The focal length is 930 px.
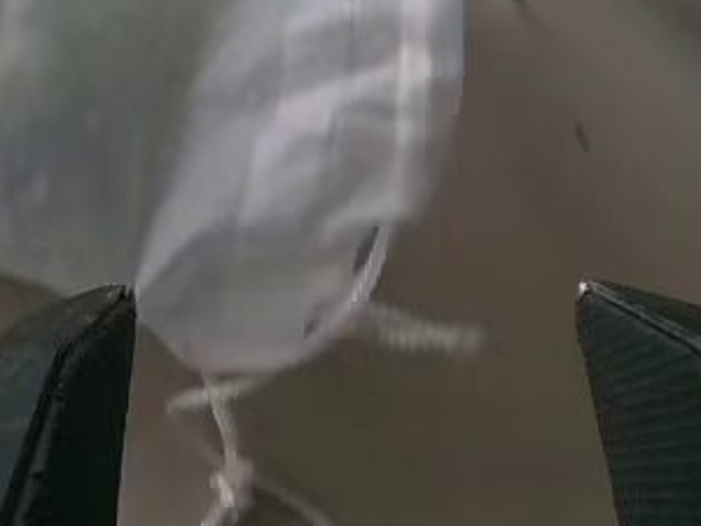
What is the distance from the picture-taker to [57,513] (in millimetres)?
67

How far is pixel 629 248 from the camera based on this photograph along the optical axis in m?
0.26

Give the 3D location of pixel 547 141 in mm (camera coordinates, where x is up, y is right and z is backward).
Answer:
(34, 55, -262)

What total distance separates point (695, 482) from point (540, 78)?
0.690ft

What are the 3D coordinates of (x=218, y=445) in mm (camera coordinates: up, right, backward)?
(-32, -23, -162)

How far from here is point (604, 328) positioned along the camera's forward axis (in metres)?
0.10

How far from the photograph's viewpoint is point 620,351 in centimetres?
9.6

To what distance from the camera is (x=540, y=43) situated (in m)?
0.28

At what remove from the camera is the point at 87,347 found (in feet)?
0.26

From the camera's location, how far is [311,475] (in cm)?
17.0

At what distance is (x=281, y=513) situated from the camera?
6.47 inches

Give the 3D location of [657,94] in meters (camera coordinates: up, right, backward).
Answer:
(0.054, 0.098, -0.303)

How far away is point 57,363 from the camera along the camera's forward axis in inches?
2.96
